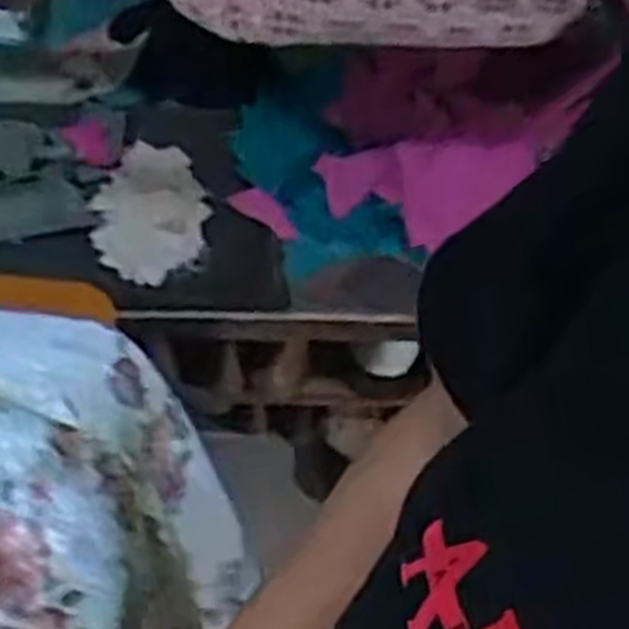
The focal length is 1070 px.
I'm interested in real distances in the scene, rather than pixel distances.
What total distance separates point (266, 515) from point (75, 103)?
615 mm

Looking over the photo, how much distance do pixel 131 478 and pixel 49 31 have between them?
57.0 cm

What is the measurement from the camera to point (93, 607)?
1.995 feet

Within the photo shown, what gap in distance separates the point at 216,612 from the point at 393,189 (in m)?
0.41

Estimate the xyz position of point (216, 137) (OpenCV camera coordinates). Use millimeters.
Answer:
(-94, -166, 1017)

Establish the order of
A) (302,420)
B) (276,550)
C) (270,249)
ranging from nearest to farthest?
(270,249)
(302,420)
(276,550)

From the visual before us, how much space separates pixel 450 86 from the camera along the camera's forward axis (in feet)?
3.23

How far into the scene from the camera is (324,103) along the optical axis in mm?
1012

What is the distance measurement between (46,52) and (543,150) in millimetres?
487

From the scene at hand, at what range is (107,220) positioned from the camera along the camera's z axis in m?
0.92

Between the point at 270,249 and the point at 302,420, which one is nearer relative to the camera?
the point at 270,249

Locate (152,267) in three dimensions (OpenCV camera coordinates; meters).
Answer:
(-0.138, -0.039, 0.901)

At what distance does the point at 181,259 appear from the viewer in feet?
3.00

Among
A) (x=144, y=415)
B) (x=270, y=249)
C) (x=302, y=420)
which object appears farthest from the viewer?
(x=302, y=420)

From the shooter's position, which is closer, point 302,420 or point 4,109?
point 4,109

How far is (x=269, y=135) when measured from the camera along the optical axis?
1.01 meters

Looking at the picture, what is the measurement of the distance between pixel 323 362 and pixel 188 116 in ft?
0.94

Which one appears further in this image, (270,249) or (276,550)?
(276,550)

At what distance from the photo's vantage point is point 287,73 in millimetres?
1026

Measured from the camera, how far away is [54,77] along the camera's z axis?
40.76 inches

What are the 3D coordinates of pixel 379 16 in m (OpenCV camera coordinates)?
(0.041, -0.196, 0.726)

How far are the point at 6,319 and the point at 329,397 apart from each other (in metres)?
0.51

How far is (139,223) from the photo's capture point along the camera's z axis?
0.93 meters
